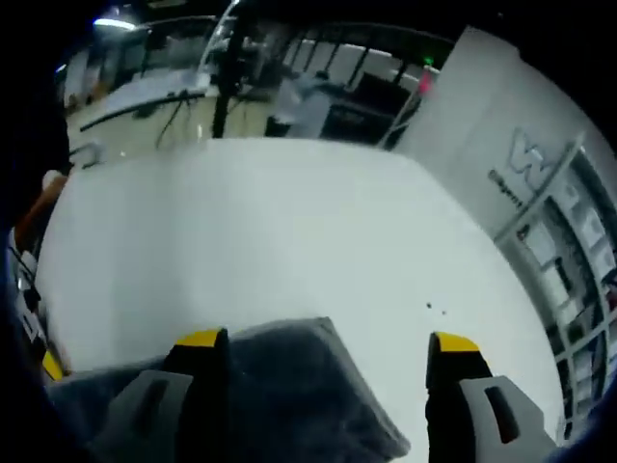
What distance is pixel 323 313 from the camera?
0.21m

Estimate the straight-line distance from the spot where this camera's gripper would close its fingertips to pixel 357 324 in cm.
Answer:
9.9

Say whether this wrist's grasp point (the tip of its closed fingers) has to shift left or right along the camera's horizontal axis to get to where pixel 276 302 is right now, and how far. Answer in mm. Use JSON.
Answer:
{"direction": "left", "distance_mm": 57}

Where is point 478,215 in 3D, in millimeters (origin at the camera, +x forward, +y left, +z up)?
(1779, -1760, 278)

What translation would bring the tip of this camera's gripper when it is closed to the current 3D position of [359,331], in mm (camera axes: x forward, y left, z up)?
(81, -31, -45)

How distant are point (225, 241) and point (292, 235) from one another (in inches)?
3.45

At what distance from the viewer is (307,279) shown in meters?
0.23

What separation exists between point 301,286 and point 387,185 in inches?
14.31

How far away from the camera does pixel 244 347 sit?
0.15 meters

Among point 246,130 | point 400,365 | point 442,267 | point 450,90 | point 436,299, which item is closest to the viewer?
point 400,365

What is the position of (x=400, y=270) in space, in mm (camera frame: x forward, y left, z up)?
(295, -122, -46)

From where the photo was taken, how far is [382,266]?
0.29 meters

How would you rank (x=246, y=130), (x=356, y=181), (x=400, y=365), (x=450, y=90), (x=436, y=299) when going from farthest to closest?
(x=246, y=130) → (x=450, y=90) → (x=356, y=181) → (x=436, y=299) → (x=400, y=365)

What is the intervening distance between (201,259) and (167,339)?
0.312ft

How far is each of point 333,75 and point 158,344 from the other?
4750 millimetres

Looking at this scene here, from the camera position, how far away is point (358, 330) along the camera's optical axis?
20.9 centimetres

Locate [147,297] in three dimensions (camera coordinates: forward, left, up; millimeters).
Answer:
(146, 174, -57)

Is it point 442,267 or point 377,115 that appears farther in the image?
point 377,115

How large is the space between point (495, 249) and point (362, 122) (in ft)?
6.19

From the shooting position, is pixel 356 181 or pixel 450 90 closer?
pixel 356 181

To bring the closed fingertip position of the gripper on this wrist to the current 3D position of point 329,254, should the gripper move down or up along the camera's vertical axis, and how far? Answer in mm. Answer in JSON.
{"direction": "up", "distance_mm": 37}

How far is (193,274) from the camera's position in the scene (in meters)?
0.18

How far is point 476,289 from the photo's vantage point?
1.121 ft

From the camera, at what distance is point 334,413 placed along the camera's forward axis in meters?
0.13

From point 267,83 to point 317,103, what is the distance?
2771 millimetres

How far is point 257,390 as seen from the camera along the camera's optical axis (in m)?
0.13

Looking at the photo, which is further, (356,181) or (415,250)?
(356,181)
